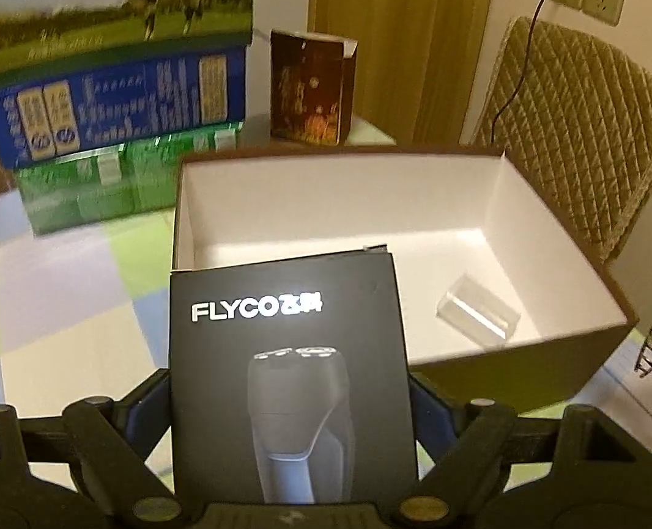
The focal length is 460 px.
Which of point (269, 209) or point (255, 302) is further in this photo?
point (269, 209)

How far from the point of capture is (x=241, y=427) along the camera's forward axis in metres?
0.12

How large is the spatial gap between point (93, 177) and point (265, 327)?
0.41 metres

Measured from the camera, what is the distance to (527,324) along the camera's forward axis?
43.1cm

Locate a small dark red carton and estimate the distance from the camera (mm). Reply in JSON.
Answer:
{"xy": [311, 87], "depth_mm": 571}

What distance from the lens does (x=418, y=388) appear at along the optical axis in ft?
0.39

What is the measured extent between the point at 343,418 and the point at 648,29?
3.068ft

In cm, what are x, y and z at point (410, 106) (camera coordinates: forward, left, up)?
(88.7, -17.6, 32.4)

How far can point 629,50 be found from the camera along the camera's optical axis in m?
0.67

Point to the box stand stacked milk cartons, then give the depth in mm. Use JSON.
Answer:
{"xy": [115, 33], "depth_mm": 354}

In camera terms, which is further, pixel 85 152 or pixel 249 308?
pixel 85 152

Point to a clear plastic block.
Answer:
[477, 307]

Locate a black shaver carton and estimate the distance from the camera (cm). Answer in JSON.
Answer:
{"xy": [287, 369], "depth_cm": 11.8}

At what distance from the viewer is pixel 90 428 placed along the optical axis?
3.13 inches

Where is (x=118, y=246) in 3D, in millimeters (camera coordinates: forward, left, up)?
(465, 228, 20)

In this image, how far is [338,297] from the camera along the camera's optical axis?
0.414 feet

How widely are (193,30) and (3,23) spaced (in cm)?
18.7

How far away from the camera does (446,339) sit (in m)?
0.41

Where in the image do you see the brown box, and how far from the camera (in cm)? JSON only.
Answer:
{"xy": [513, 369], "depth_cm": 28.5}

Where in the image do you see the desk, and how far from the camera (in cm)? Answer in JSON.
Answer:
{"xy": [55, 319], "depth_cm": 38.5}

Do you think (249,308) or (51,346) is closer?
(249,308)

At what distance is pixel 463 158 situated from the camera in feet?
1.50
